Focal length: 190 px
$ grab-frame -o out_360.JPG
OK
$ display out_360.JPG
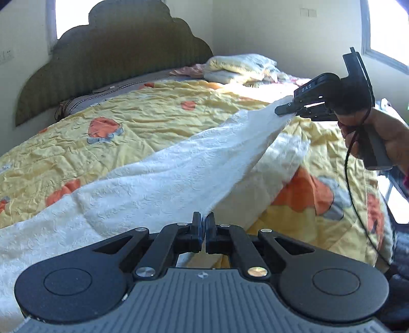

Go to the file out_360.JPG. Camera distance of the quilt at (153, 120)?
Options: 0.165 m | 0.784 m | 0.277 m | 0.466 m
0.466 m

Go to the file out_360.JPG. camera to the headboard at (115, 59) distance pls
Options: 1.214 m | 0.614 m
1.214 m

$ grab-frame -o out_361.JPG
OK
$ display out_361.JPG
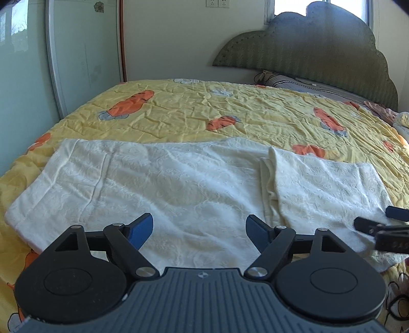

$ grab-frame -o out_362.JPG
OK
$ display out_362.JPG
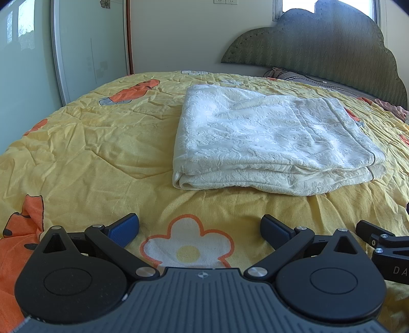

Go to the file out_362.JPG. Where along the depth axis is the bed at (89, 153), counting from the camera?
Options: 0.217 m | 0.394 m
0.217 m

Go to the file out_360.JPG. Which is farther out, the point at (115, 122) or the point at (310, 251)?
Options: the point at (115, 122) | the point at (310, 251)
the point at (115, 122)

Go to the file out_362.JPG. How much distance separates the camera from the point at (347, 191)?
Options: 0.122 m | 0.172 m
0.172 m

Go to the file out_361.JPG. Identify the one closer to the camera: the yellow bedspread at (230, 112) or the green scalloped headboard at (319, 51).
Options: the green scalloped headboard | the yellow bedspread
the yellow bedspread

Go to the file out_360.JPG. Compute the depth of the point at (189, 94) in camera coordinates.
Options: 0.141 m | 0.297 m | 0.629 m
0.629 m

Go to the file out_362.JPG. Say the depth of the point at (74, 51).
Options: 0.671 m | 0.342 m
0.671 m

